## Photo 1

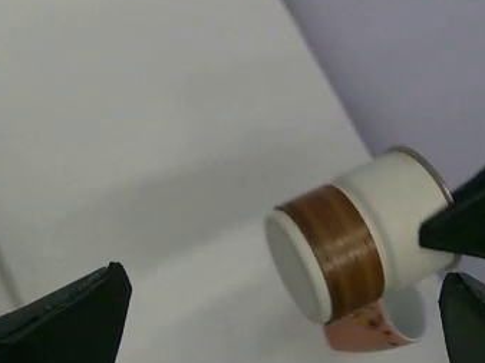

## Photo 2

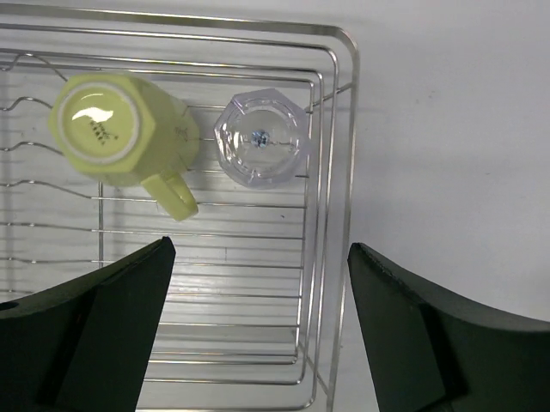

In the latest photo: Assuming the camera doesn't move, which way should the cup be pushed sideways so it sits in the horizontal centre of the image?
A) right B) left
A)
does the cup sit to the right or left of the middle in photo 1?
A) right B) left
A)
